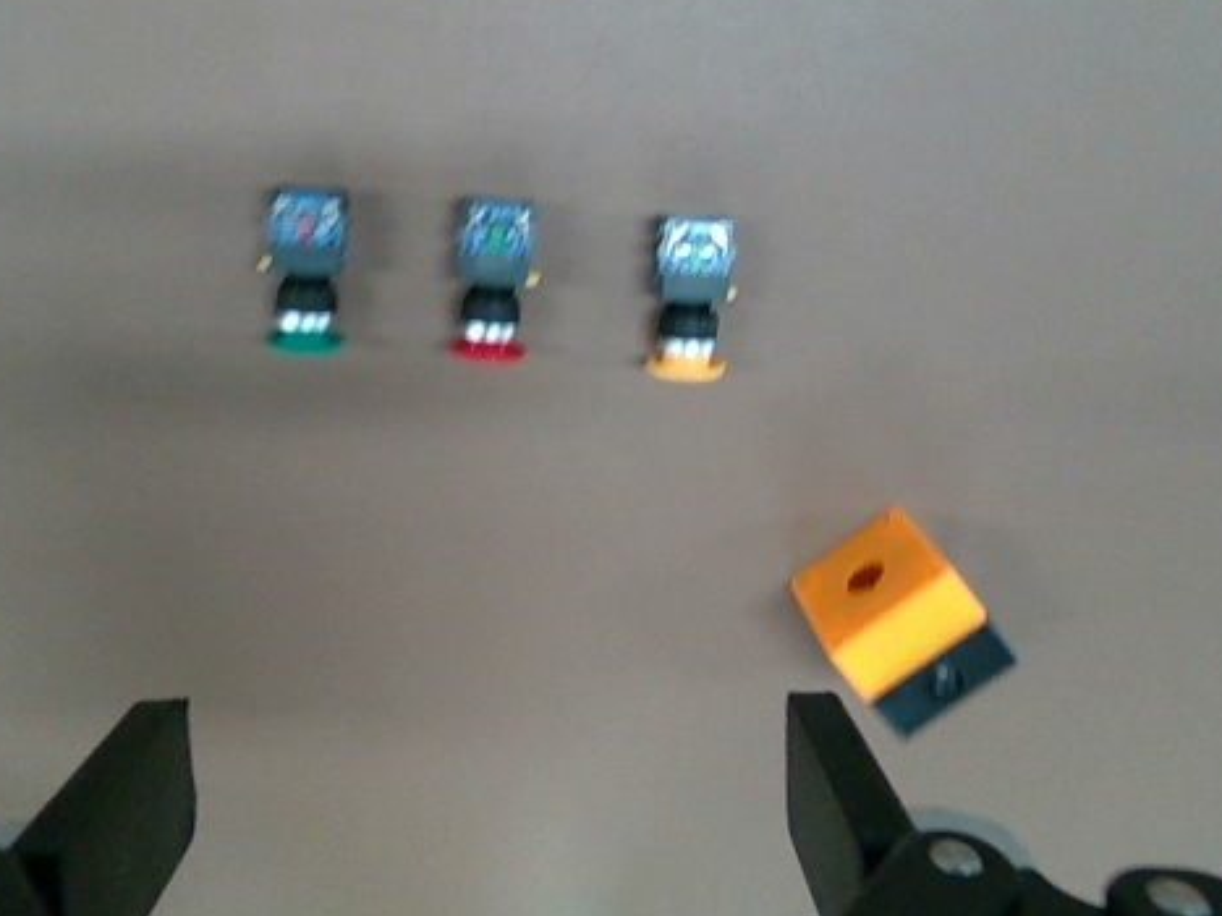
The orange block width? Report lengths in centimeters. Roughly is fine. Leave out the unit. 7
